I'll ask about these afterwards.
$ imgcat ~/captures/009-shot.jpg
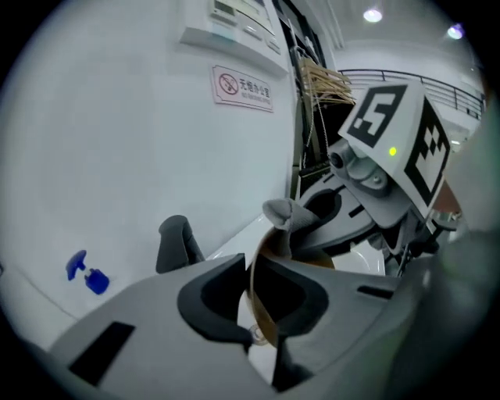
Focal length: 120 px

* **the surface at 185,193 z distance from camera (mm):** 240
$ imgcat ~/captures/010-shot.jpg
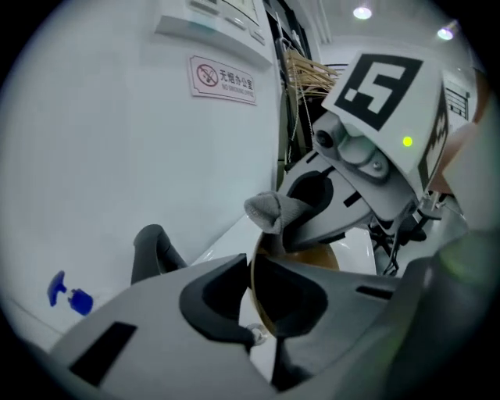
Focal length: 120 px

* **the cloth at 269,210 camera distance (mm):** 87
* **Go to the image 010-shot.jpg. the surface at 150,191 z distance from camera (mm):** 184
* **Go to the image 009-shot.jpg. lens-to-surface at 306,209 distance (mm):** 109
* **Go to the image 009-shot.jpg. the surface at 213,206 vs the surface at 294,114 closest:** surface at 213,206
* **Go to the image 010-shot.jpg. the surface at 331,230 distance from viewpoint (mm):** 74
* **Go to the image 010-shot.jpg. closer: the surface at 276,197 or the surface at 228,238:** surface at 276,197
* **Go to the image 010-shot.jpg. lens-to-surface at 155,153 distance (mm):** 178
